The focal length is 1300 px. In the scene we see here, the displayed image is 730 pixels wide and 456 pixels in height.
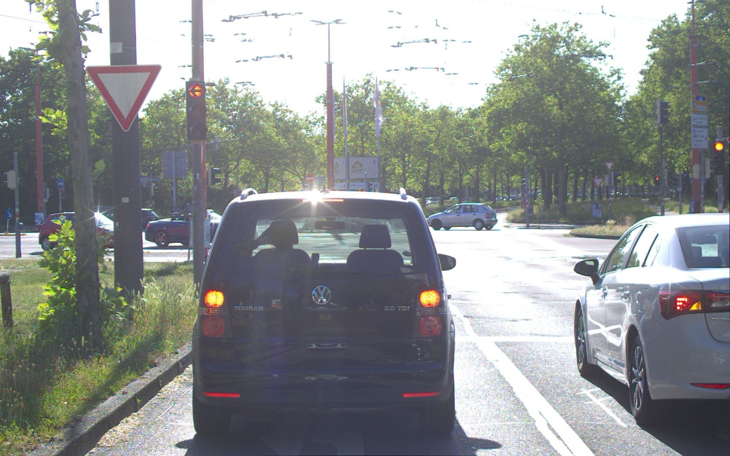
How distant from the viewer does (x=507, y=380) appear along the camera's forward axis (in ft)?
37.8

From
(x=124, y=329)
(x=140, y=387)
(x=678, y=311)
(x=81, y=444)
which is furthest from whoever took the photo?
(x=124, y=329)

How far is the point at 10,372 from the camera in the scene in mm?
9553

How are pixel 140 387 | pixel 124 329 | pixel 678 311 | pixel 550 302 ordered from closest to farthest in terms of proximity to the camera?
pixel 678 311
pixel 140 387
pixel 124 329
pixel 550 302

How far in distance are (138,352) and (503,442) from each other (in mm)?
4684

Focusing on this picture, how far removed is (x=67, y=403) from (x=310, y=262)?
6.89 feet

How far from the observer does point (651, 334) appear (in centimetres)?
882

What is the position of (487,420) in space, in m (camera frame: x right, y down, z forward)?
(0.89, 1.41, 9.35)

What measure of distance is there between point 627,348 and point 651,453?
1906 millimetres

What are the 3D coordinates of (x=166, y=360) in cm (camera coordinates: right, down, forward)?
(-174, 121, 1155)

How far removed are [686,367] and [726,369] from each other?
0.26 meters

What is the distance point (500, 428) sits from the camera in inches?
358

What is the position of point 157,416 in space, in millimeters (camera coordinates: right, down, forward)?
(-1493, 1401, 9493)

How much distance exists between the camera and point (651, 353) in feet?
28.7

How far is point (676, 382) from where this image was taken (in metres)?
8.40

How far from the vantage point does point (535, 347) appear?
1419cm

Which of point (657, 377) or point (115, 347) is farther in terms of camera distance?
point (115, 347)

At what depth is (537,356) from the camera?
13415mm

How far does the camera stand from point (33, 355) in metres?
10.8

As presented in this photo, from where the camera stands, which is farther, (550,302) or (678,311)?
(550,302)

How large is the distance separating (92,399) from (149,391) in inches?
26.3

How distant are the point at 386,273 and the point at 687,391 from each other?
209cm

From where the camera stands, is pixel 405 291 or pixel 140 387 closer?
pixel 405 291
